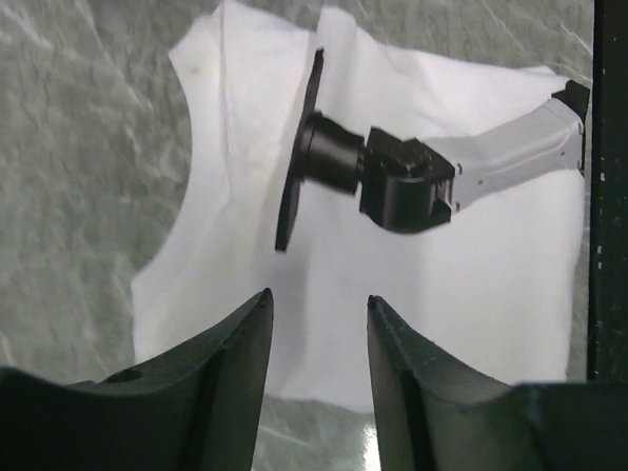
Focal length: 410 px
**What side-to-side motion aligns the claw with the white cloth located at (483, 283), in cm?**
8.7 cm right

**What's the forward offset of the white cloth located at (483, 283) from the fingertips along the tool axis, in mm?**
~54 mm

